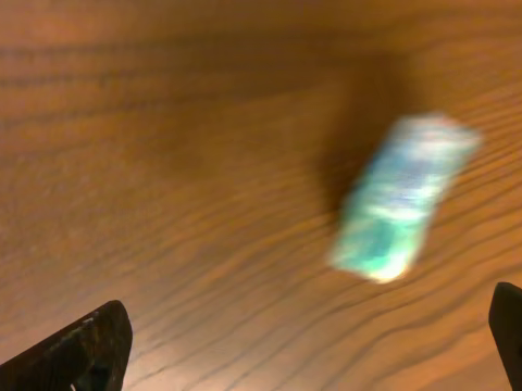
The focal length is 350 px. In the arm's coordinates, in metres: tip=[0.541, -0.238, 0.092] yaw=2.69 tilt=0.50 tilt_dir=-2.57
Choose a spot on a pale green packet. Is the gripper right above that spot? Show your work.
Pale green packet: pixel (430, 146)
Spot straight below the gripper: (250, 258)
Error right in the image ≈ 0.092 m
Error up in the image ≈ 0.061 m
Image right, in the arm's axes = (cos(yaw), sin(yaw)) = (cos(2.69), sin(2.69)) = (-0.900, 0.436)
Image up, in the arm's axes = (-sin(yaw), cos(yaw)) = (-0.436, -0.900)
Move = error right * image right + error up * image up = 0.092 * (-0.900, 0.436) + 0.061 * (-0.436, -0.900) = (-0.109, -0.015) m
New position = tip + move = (0.541, -0.238) + (-0.109, -0.015) = (0.432, -0.253) m
Length of the move = sqrt((-0.109)^2 + (-0.015)^2) = 0.110 m
Lined up (within 0.02 m)? 0.110 >= 0.02, so no
